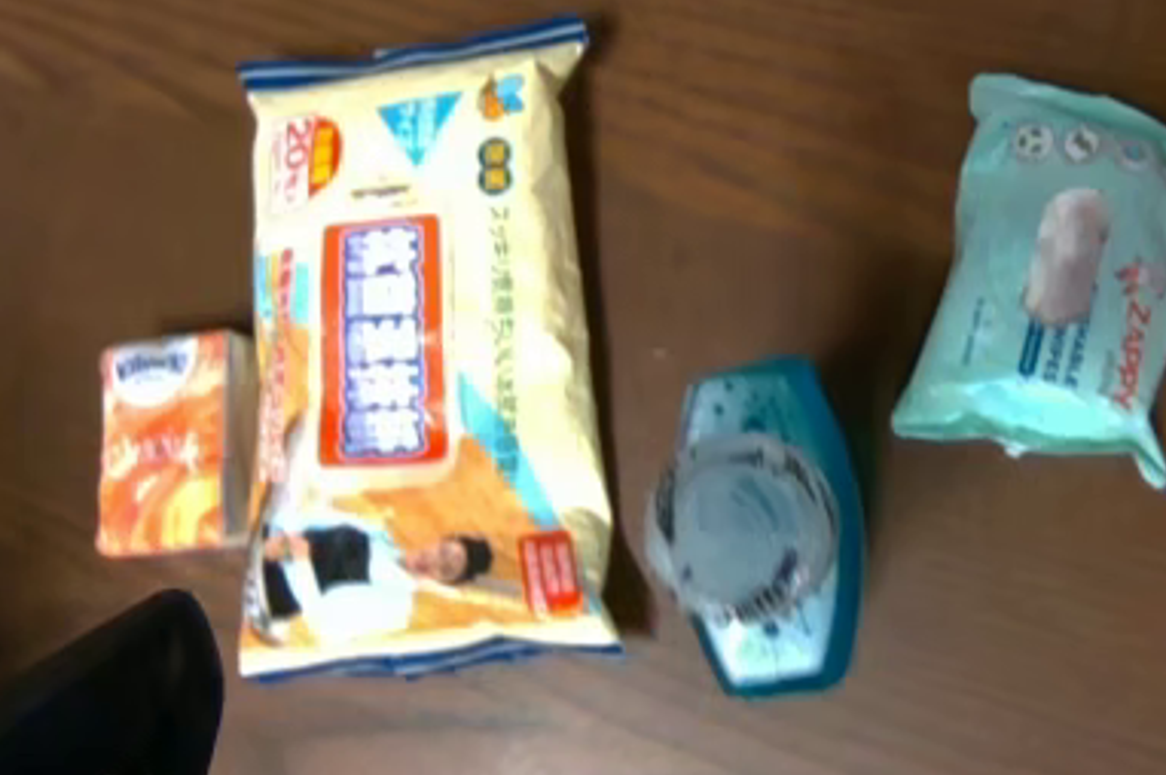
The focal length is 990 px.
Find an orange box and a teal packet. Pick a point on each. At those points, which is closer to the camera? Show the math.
Orange box: pixel (181, 379), depth ~ 34.3 cm
Teal packet: pixel (1054, 328), depth ~ 29.8 cm
Depths: 29.8 < 34.3
Answer: teal packet
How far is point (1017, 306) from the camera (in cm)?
30.3
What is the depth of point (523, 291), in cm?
32.8
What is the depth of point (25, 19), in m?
0.42
